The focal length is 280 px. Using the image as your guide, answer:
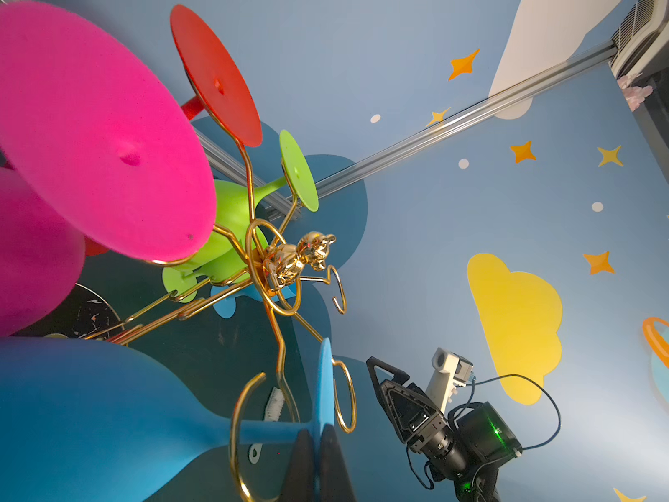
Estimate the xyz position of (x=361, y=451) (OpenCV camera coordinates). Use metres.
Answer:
(0.076, 0.537, 0.770)

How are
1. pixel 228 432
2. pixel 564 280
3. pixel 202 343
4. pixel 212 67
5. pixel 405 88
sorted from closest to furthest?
pixel 228 432
pixel 212 67
pixel 202 343
pixel 405 88
pixel 564 280

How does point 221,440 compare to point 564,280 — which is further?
point 564,280

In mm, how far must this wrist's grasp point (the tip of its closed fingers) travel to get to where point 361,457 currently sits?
843

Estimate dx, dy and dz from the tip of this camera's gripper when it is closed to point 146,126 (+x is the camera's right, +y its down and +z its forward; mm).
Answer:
(-55, -98, 6)

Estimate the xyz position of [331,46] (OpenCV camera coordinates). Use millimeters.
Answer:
(-8, -315, 508)

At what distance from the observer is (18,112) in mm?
61

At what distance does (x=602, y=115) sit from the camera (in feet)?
2.40

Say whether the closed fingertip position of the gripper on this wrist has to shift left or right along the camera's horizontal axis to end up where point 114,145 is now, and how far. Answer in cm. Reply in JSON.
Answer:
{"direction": "left", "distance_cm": 5.6}

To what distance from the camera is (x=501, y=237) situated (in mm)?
753

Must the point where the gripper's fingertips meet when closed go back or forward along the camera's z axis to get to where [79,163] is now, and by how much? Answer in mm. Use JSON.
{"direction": "back", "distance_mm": 19}

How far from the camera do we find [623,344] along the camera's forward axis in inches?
25.70

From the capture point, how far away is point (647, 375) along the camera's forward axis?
0.63m

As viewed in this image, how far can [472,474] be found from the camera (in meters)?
0.41

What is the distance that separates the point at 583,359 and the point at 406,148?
0.64 metres

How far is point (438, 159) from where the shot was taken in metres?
0.83

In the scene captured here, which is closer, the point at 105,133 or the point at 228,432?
the point at 105,133

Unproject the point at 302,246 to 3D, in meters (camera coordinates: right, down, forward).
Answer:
(-0.022, -0.001, 0.187)

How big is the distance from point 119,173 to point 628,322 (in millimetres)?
924

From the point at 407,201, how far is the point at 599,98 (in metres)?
0.46

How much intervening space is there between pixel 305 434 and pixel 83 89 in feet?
0.37

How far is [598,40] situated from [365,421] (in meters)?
1.01

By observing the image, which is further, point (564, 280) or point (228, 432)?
point (564, 280)

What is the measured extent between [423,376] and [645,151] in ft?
2.23

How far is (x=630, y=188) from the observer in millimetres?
695

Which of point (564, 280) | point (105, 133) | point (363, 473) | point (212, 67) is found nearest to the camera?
point (105, 133)

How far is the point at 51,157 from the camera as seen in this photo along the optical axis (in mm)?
64
